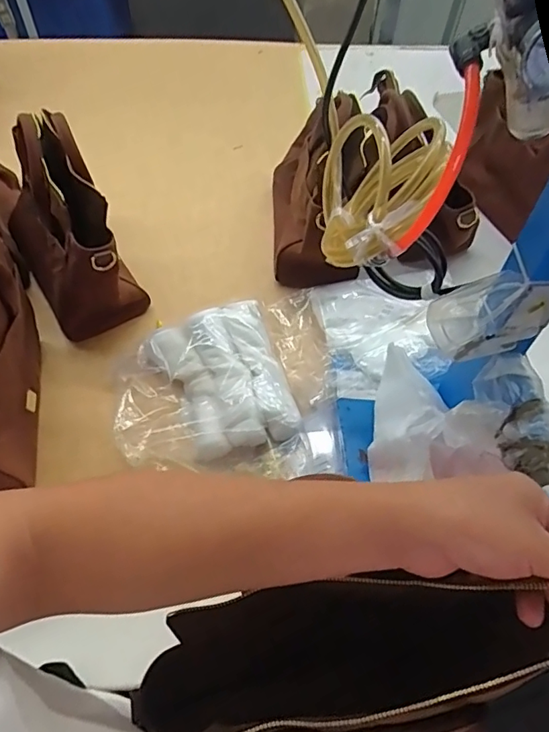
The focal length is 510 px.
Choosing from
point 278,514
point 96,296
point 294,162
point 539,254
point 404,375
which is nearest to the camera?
point 278,514

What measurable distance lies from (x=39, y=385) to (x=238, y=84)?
33.48 inches

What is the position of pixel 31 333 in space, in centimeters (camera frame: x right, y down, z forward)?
(-30.1, -4.0, 63.7)

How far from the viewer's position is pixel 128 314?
725mm

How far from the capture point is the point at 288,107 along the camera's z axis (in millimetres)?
1173

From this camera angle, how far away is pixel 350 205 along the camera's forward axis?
1.541 ft

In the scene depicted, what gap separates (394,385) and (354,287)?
209 millimetres

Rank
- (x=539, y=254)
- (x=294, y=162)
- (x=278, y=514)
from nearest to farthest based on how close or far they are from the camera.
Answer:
(x=278, y=514), (x=539, y=254), (x=294, y=162)

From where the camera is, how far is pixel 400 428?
53.7cm

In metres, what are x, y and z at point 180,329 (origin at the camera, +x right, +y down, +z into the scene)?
(-0.123, -0.048, 0.672)

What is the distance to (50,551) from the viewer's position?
1.031 feet

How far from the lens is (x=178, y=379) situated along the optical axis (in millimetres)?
652

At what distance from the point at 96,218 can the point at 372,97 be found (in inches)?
19.34

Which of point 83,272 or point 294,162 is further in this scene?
point 294,162

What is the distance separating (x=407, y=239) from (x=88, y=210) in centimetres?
38.1

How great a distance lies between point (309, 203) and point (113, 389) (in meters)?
0.352

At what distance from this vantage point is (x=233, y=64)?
1.101 m

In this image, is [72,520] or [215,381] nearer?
[72,520]

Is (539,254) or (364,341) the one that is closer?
(539,254)

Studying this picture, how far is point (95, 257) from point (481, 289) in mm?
409

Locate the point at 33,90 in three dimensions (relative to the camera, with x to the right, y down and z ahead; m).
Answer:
(-0.495, -0.566, 1.056)

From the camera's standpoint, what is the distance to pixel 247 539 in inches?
11.94

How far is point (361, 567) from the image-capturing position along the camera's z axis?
12.11 inches
